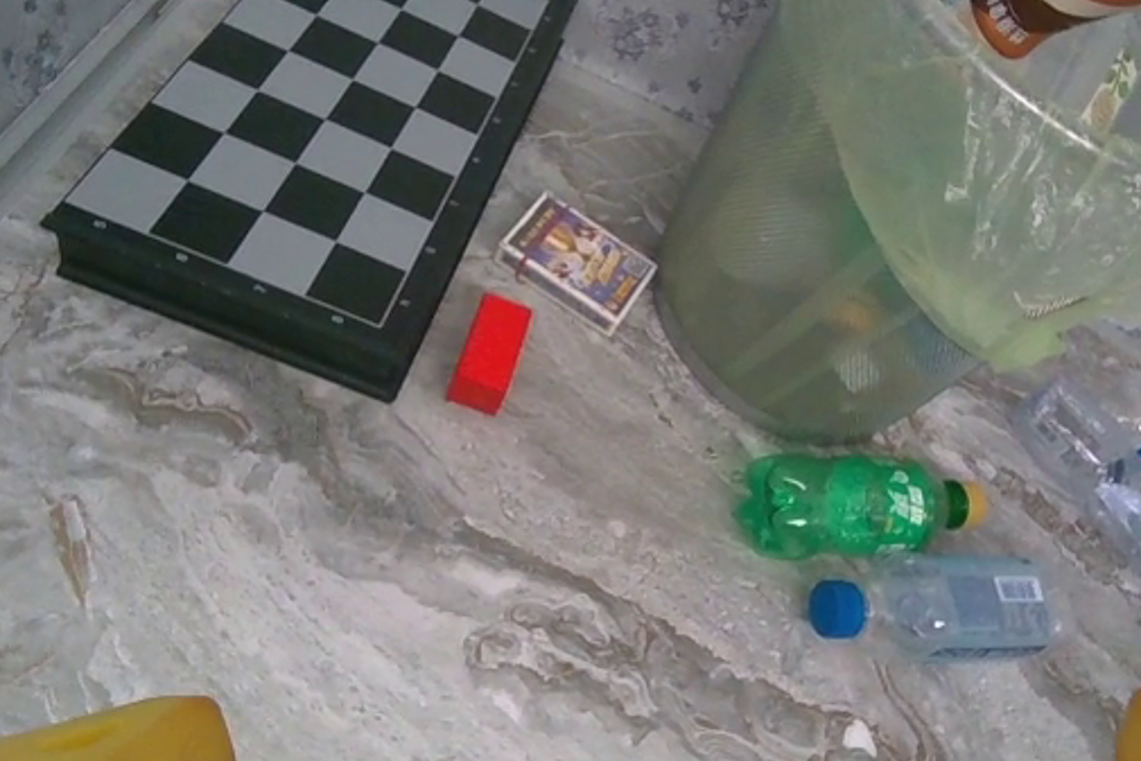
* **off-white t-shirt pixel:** can't see any off-white t-shirt
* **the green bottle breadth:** 0.057 metres
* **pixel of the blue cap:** (837, 610)
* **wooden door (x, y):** no wooden door in view
